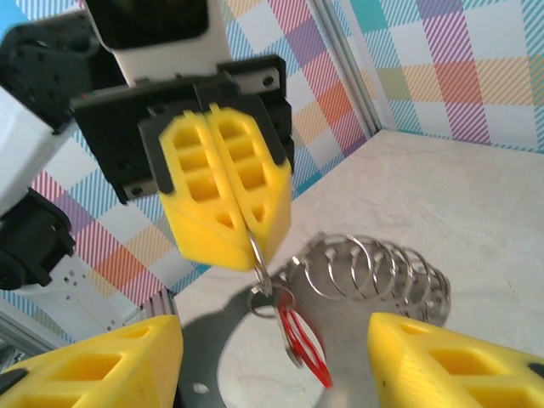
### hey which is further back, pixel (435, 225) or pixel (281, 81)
pixel (435, 225)

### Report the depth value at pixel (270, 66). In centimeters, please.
16.8

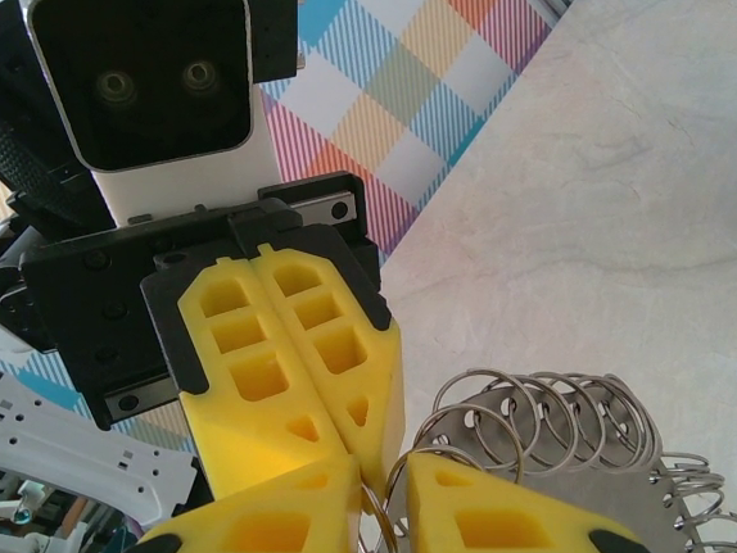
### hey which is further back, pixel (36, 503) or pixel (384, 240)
pixel (36, 503)

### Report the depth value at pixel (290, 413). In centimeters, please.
9.7

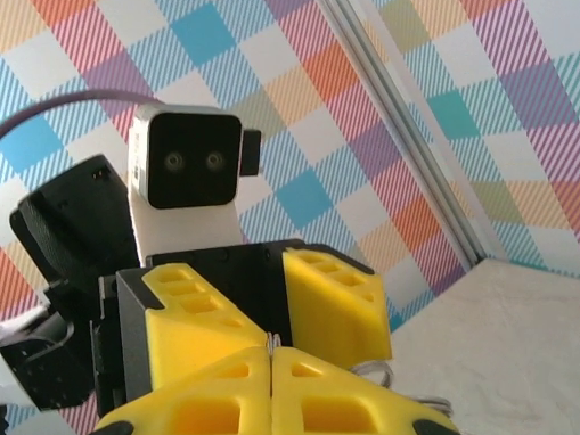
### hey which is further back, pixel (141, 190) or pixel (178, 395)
pixel (141, 190)

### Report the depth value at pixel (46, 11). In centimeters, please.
70.2

